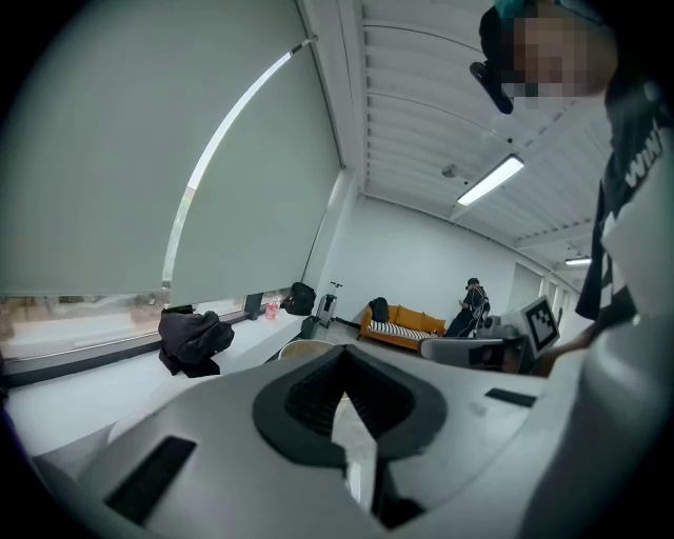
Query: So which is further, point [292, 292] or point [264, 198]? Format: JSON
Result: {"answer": "point [292, 292]"}
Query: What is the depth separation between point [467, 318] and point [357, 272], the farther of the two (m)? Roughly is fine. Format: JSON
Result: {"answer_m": 1.1}
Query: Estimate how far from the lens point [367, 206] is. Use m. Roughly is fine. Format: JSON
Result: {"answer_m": 3.1}
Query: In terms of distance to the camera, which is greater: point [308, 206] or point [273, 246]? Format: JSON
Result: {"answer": "point [308, 206]"}
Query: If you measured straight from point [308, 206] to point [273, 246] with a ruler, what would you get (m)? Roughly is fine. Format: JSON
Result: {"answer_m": 0.7}
